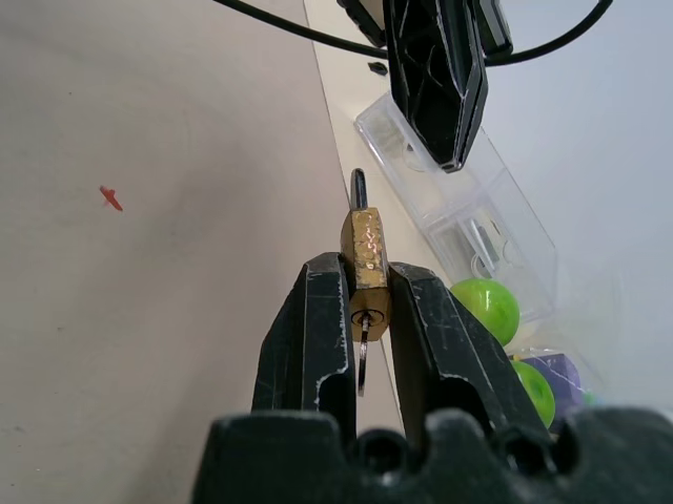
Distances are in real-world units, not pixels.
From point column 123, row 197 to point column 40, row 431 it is 4.7 in.
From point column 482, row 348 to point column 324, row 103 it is 17.7 in.
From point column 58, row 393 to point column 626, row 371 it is 24.1 in.
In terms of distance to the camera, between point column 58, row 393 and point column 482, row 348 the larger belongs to point column 58, row 393.
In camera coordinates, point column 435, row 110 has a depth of 4.4 in.
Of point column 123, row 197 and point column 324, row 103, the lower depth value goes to point column 123, row 197.
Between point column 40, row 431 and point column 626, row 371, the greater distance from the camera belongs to point column 626, row 371.
